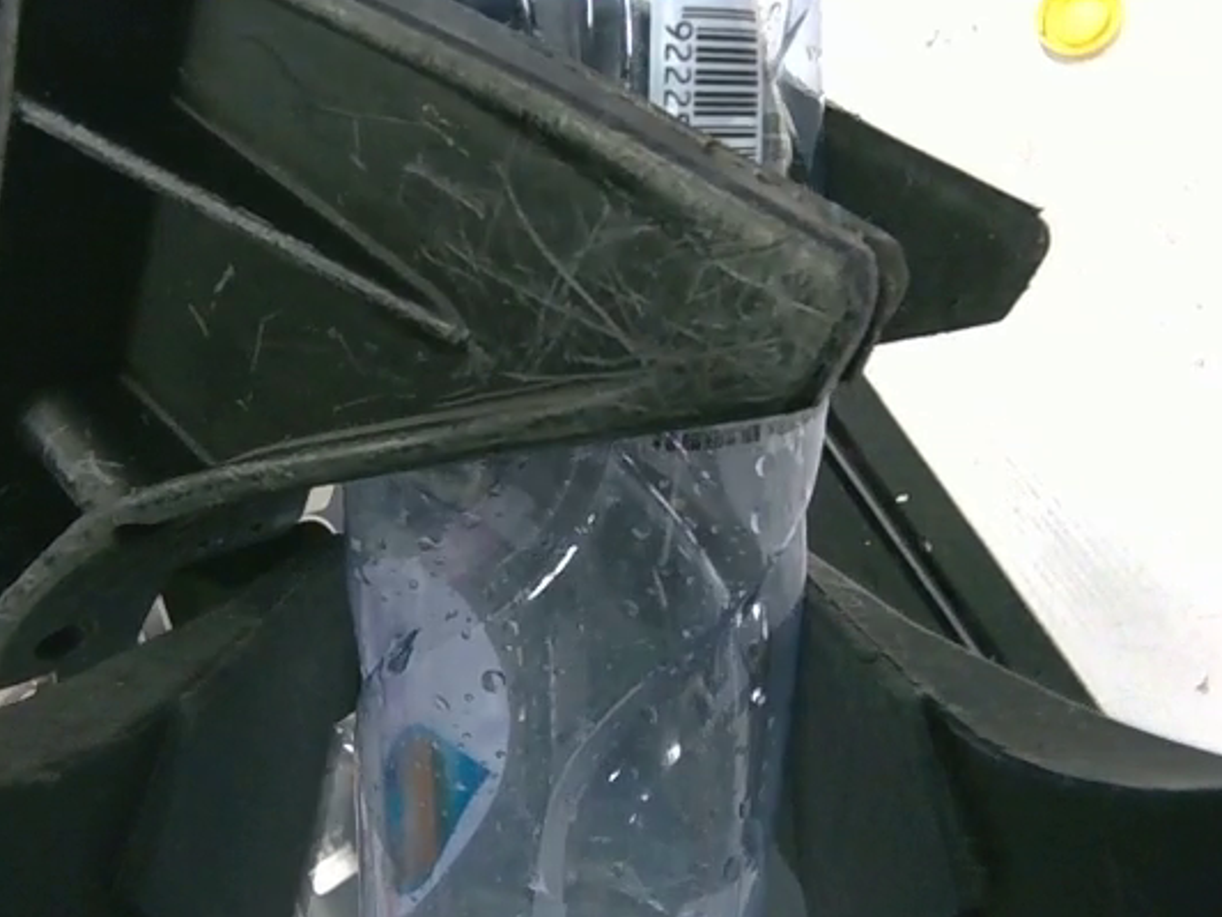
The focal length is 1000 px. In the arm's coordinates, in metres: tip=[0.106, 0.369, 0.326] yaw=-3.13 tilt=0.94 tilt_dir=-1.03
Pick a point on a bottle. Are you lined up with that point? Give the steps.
Bottle: pixel (573, 575)
Where the gripper would land if lowered straight down: (556, 545)
Error right in the picture ≈ 0.024 m
Error up in the picture ≈ 0.006 m, ignoring height (the point only appears below the landing spot because of the viewpoint)
Picture right, in the arm's axes = (cos(yaw), sin(yaw)) = (cos(-3.13), sin(-3.13)) = (-1.000, -0.012)
Picture up, in the arm's axes = (-sin(yaw), cos(yaw)) = (0.012, -1.000)
Move = error right · picture right + error up · picture up = 0.024 · (-1.000, -0.012) + 0.006 · (0.012, -1.000) = (-0.024, -0.006) m
Goal = tip + move = (0.106, 0.369) + (-0.024, -0.006) = (0.082, 0.363) m
Distance to move = √((-0.024)² + (-0.006)²) = 0.025 m
Lined up (within 0.02 m)? 0.025 ≥ 0.02, so no
